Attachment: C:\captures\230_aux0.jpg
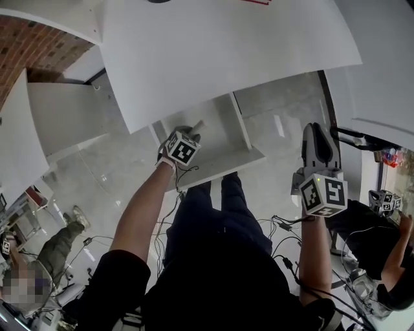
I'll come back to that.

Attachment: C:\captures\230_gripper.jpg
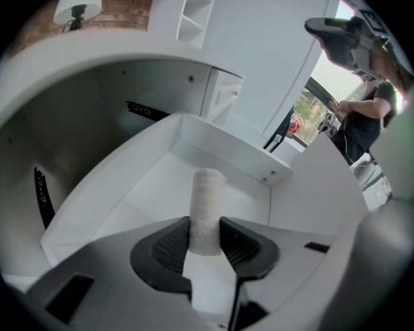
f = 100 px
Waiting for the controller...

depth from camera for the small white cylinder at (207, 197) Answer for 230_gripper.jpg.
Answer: approx. 10.6 cm
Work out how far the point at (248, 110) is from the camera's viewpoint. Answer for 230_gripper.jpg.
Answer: approx. 89.0 cm
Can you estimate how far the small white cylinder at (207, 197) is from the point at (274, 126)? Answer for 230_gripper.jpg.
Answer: approx. 112.2 cm
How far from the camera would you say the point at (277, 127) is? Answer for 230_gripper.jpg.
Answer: approx. 88.3 cm
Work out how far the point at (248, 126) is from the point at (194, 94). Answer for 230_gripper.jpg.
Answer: approx. 94.8 cm
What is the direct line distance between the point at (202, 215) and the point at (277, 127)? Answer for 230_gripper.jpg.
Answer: approx. 115.0 cm
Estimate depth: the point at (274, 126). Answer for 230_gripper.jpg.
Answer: approx. 89.1 cm
